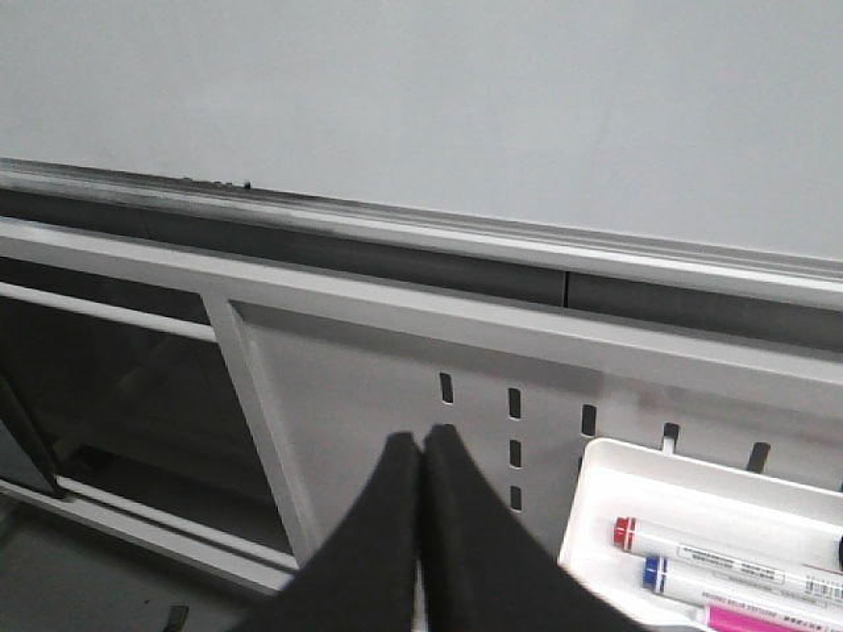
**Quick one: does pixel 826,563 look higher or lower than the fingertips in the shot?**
Lower

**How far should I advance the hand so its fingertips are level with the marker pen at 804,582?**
12.9cm

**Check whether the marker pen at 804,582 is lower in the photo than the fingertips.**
Yes

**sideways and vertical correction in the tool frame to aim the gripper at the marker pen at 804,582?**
Right: 17.2cm, then down: 15.1cm

